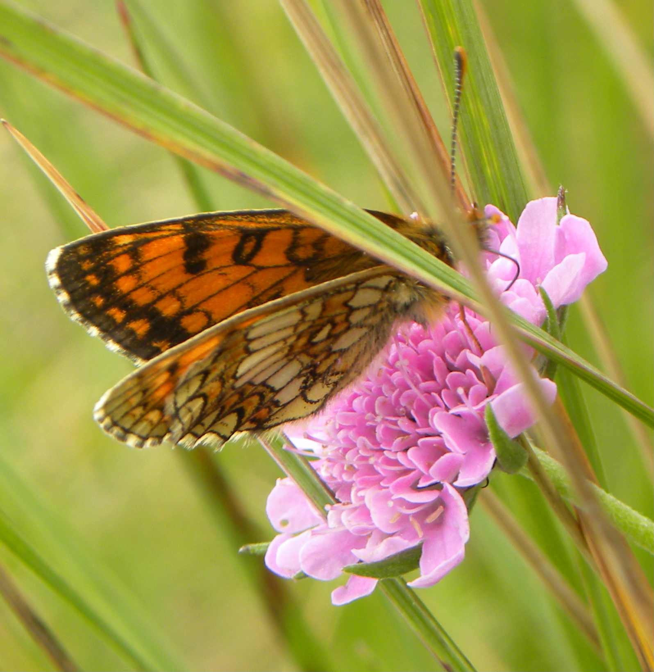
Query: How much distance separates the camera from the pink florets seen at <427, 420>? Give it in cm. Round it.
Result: 7
